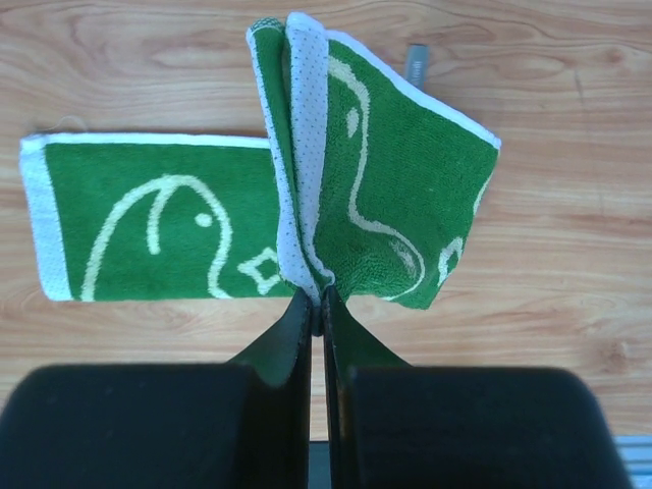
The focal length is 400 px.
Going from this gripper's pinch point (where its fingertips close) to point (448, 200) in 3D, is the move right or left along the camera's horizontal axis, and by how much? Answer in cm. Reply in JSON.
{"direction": "right", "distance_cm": 8.0}

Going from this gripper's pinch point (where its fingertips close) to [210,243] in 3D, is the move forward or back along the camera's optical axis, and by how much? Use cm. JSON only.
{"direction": "forward", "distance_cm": 13.5}

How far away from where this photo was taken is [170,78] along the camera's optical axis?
0.239m

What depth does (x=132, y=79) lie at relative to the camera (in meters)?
0.239

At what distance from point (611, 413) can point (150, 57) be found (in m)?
0.528

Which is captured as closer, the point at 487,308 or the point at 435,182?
the point at 435,182

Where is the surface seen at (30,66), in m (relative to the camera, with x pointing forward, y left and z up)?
(0.233, 0.174, 0.105)

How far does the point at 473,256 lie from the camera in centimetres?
30.9

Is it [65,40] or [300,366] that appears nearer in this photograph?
[300,366]

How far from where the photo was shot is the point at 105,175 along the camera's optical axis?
0.842 feet

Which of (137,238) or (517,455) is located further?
(137,238)

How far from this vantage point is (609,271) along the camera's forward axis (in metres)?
0.323

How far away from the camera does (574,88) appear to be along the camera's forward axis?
0.828ft

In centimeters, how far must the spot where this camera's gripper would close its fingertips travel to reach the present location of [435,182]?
12.5

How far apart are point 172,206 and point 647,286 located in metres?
0.390

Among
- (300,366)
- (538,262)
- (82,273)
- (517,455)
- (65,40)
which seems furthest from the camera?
(538,262)

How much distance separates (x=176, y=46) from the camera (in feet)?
0.759

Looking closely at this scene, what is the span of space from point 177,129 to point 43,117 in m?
0.084

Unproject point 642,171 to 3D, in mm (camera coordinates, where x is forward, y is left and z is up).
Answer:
(282, -232, 51)

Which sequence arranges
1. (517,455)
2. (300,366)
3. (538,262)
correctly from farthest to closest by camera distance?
(538,262) → (300,366) → (517,455)

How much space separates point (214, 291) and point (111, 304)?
3.53 inches

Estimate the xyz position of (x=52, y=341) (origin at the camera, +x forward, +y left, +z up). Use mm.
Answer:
(330, 228, -84)

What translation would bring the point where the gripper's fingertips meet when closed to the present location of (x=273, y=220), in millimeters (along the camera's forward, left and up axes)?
(128, 32, 36)

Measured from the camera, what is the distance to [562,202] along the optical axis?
29.1 cm

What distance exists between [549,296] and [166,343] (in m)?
0.329

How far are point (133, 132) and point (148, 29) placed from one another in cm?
6.2

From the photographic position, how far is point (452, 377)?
0.033 metres
